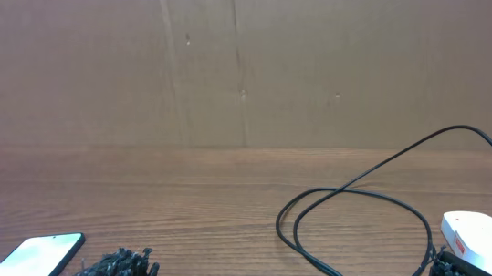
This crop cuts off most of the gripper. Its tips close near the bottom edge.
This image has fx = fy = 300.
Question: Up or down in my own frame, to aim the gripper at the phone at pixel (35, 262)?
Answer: down

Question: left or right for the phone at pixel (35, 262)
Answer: left

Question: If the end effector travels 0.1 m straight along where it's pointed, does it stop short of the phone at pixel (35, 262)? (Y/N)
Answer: Y

